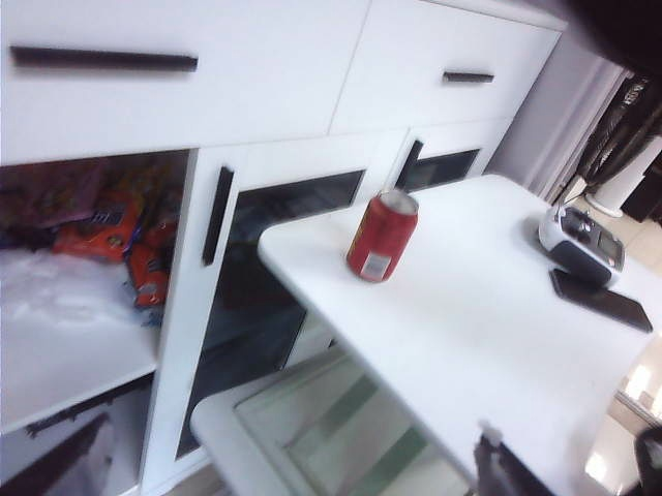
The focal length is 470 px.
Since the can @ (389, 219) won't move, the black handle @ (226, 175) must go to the right in the image to meet it.
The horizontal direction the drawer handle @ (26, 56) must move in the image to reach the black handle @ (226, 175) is right.
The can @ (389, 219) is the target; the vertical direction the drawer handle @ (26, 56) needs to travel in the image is down.
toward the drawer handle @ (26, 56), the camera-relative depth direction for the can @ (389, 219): closer
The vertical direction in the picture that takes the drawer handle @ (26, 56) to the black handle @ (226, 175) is down.
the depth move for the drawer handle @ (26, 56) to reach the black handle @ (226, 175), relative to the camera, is farther
